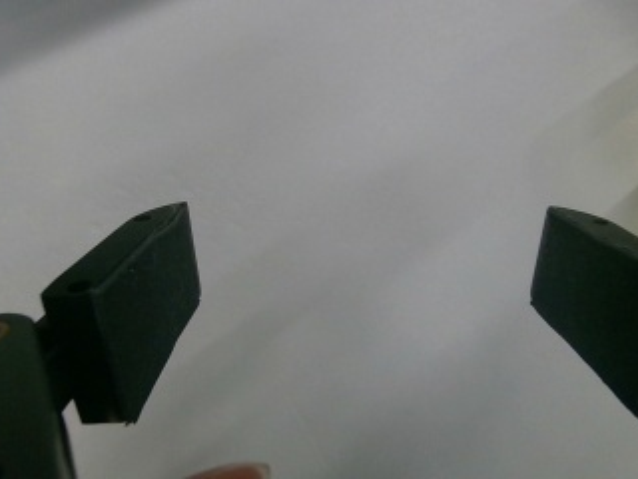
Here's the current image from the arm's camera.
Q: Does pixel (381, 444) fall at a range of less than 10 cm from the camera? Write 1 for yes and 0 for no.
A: 0
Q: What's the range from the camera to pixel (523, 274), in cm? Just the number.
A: 16.7
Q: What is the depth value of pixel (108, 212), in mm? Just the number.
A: 164
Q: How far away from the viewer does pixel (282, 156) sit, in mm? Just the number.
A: 174
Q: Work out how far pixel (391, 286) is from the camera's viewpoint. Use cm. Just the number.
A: 16.3
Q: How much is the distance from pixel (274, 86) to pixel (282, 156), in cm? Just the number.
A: 3.2
